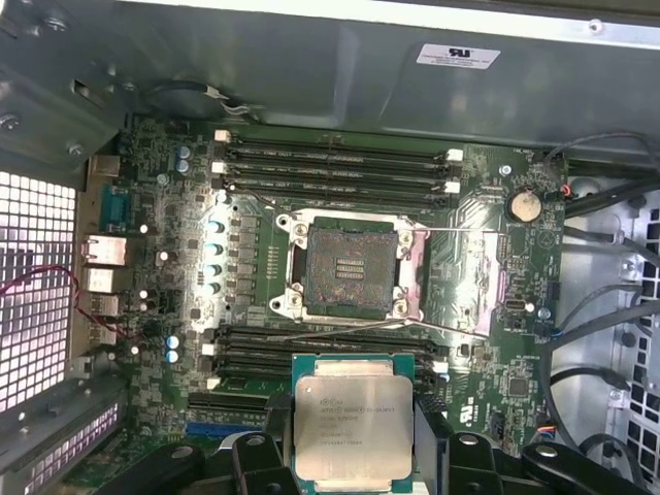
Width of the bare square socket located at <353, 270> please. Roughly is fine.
0.09 m.

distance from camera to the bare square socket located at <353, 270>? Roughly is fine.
0.27 m.

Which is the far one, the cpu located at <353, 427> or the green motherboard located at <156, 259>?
The green motherboard.

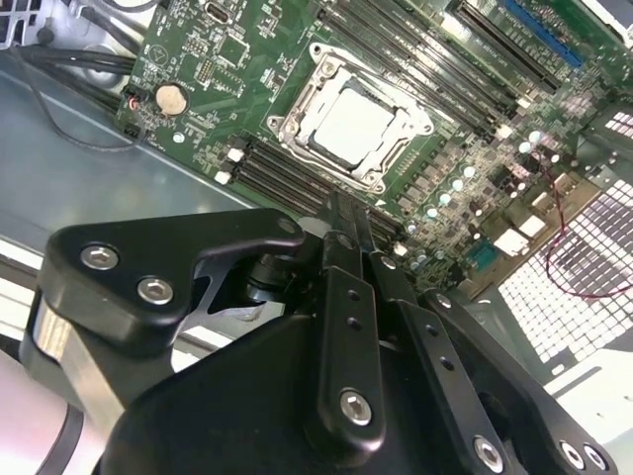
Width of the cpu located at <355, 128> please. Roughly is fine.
0.04 m.

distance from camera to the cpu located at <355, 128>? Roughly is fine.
0.27 m.

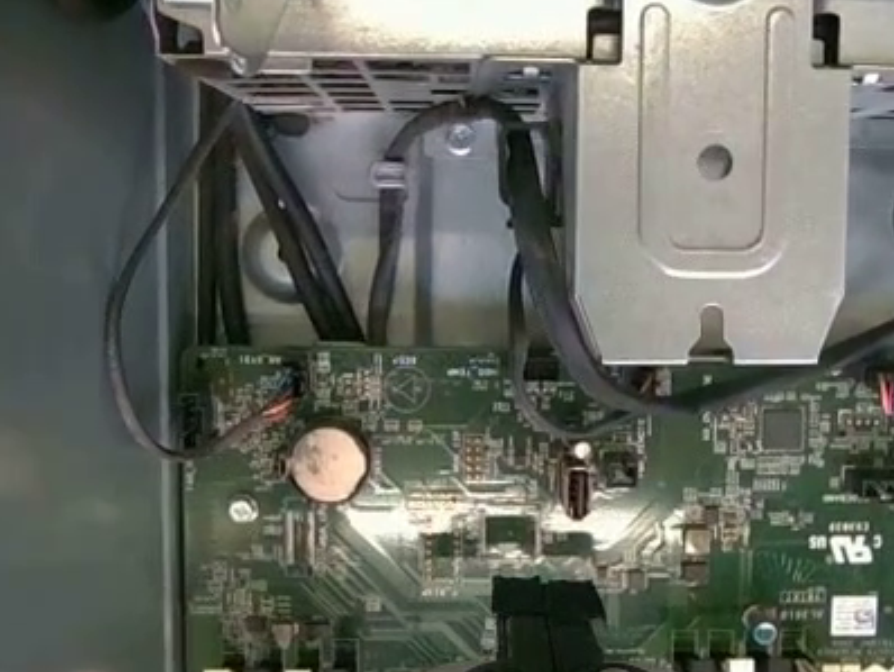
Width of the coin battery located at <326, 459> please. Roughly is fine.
0.02 m.

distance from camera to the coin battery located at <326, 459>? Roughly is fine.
0.24 m.

